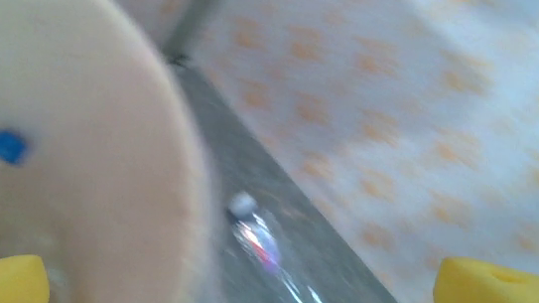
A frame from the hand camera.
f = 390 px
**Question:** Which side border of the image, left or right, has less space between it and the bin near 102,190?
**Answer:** left

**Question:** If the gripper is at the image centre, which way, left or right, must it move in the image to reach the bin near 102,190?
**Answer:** left

